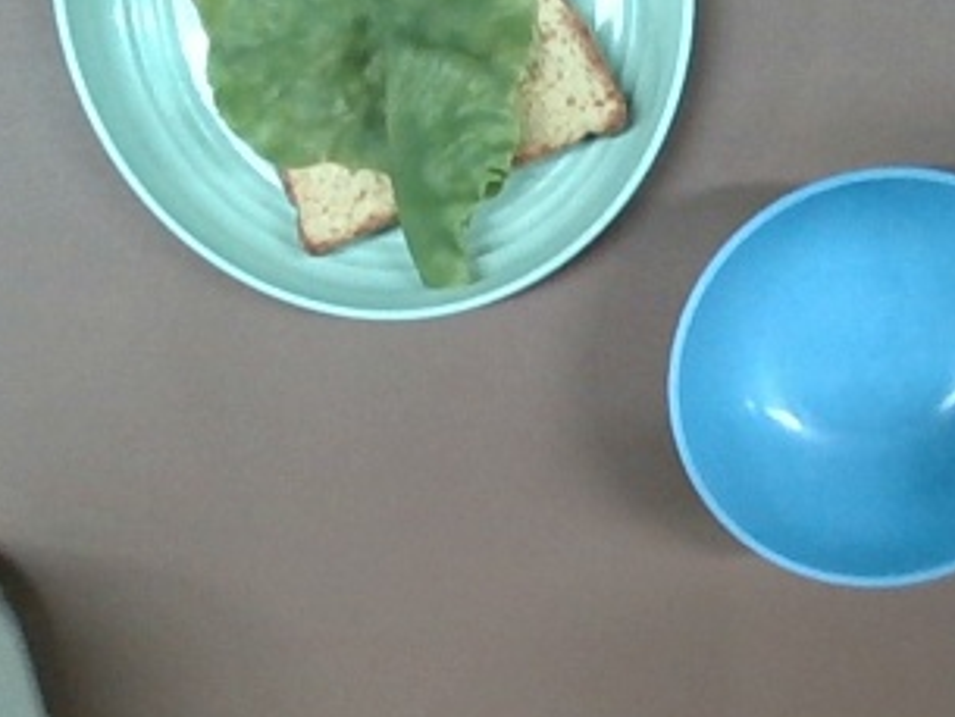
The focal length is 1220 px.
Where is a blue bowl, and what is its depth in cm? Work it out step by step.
Pixel: (890, 339)
Opposite edges: (886, 170), (886, 583)
Size in pixels = 583 - 170 = 413 px
Actual size ~ 13.3 cm
Distance from the camera = focal length * actual size / size in pixels = 1220 * 13.3 / 413 = 39.3 cm
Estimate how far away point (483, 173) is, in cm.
37.9
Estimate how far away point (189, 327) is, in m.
0.433
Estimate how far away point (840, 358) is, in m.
0.432
